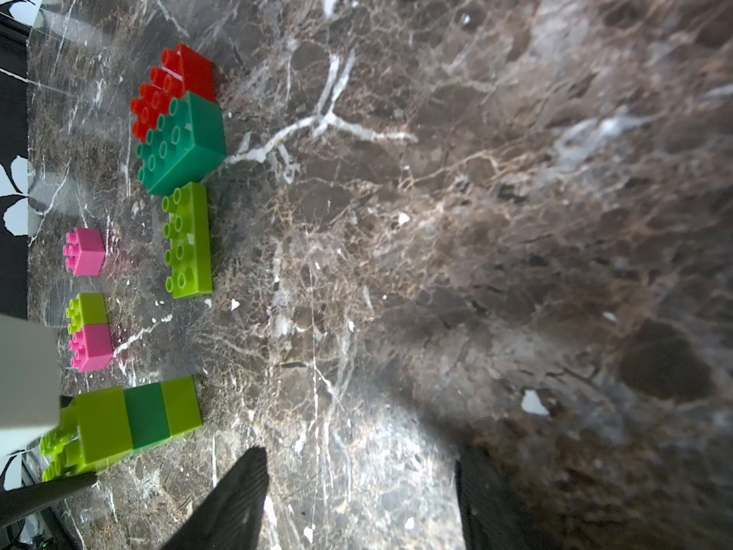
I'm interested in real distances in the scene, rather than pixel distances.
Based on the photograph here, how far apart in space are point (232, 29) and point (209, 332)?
0.168m

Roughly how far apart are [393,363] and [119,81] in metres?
0.356

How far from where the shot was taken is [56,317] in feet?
1.351

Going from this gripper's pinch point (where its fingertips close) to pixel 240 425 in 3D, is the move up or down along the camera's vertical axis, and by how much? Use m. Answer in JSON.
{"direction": "down", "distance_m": 0.025}

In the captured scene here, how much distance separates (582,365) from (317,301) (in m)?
0.097

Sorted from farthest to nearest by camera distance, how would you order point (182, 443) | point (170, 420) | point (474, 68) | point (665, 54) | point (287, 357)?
1. point (182, 443)
2. point (170, 420)
3. point (287, 357)
4. point (474, 68)
5. point (665, 54)

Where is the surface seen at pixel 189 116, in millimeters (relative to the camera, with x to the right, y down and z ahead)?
(-99, -82, 171)

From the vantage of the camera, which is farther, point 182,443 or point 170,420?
point 182,443

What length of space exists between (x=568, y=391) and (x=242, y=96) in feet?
0.647

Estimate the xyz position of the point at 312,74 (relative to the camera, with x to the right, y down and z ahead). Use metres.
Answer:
(-0.025, -0.085, 0.143)

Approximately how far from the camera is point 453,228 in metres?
0.104

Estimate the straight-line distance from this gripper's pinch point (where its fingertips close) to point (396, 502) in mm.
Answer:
34

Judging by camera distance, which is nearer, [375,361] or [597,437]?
[597,437]

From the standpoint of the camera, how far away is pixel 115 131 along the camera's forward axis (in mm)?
291

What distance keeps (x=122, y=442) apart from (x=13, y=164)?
2.354 feet

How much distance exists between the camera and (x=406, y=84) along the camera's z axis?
0.378ft

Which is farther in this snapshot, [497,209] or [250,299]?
[250,299]

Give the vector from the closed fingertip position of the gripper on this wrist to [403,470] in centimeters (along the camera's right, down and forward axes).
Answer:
(1.5, 1.3, 1.7)

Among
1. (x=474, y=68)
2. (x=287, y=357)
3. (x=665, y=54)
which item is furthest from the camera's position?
(x=287, y=357)

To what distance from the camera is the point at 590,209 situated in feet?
0.273

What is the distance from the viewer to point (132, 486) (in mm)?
253

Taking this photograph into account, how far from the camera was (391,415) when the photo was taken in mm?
114

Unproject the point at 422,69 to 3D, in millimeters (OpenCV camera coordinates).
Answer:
(20, -68, 112)

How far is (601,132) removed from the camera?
82mm

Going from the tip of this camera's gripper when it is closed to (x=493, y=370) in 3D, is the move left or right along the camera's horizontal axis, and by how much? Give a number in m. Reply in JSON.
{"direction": "right", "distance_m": 0.041}

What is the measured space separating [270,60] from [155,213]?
150 mm

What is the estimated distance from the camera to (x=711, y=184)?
7.1 cm
